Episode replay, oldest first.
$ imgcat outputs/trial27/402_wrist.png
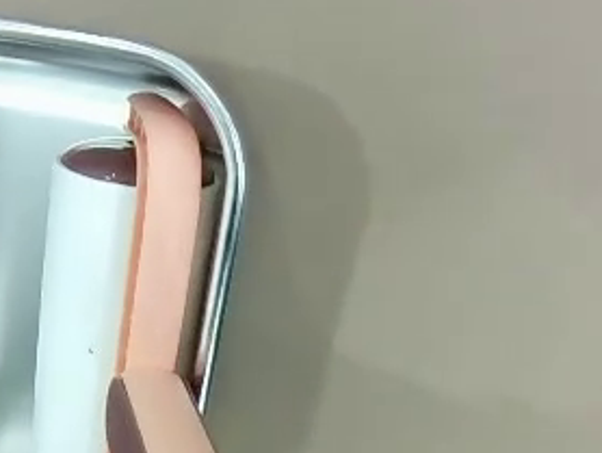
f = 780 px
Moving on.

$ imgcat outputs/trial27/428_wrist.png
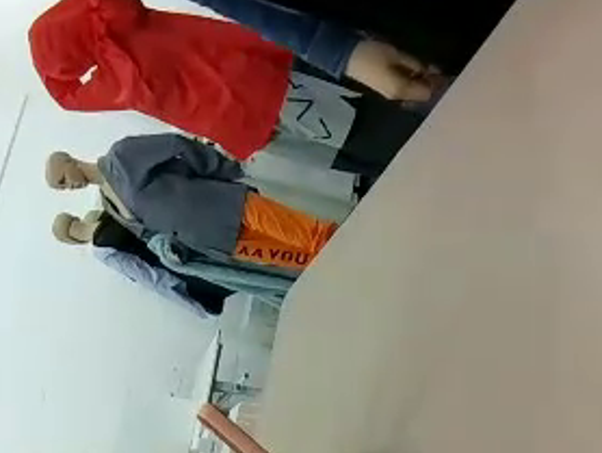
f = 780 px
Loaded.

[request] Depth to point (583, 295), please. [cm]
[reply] 40.2 centimetres.
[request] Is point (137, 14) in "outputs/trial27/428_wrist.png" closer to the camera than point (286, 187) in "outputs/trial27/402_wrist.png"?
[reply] Nope.
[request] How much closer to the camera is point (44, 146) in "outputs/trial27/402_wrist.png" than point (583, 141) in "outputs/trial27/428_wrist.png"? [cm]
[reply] 21.3 centimetres.
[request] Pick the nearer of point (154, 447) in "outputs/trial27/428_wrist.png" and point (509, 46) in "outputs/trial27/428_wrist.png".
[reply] Point (509, 46) in "outputs/trial27/428_wrist.png".
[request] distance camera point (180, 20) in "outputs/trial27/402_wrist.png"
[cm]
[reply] 21.8 centimetres.
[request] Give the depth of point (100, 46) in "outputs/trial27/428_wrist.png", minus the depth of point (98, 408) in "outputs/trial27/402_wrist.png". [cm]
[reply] 207.4 centimetres.
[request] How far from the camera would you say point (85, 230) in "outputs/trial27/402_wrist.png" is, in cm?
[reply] 18.6 centimetres.
